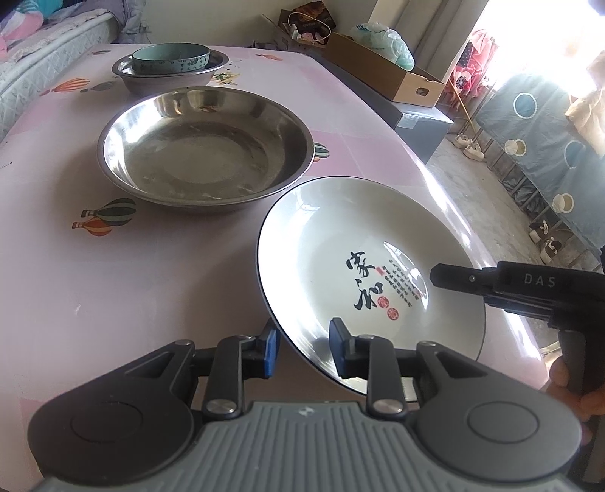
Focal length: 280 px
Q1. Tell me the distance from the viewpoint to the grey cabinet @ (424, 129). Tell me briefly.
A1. 853 millimetres from the camera.

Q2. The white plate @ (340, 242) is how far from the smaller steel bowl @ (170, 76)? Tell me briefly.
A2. About 279 millimetres.

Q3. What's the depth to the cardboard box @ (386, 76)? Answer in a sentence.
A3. The camera is 736 millimetres from the cardboard box @ (386, 76).

